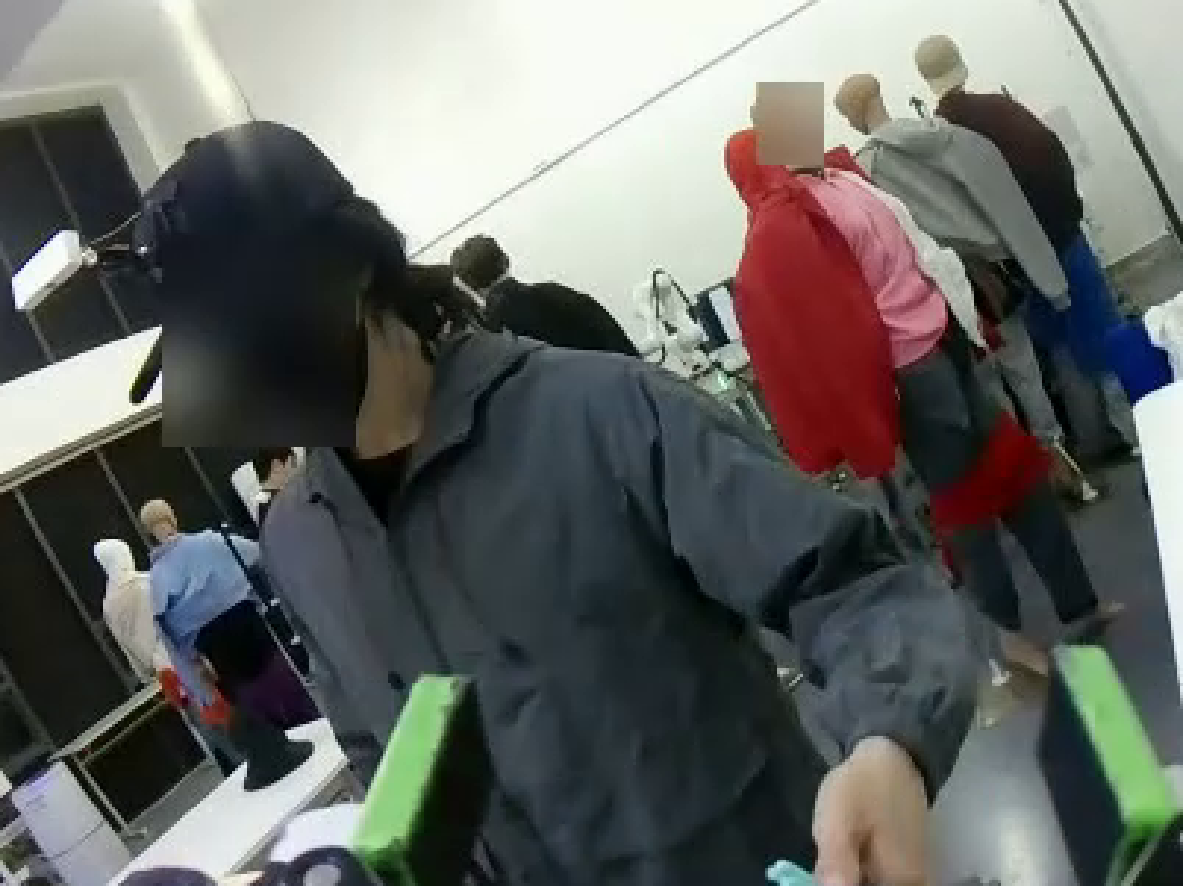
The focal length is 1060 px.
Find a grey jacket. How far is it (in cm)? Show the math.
Pixel: (931, 163)
Edge pixels: (888, 121), (1068, 291)
Apparent size = sqrt((1068 - 888)^2 + (291 - 121)^2) = 248 px
True size ≈ 74.3 cm
Depth = focal length * true size / apparent size = 1060 * 74.3 / 248 = 317.6 cm
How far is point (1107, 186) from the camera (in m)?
4.238
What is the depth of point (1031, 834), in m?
2.002
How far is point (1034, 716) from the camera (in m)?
2.396
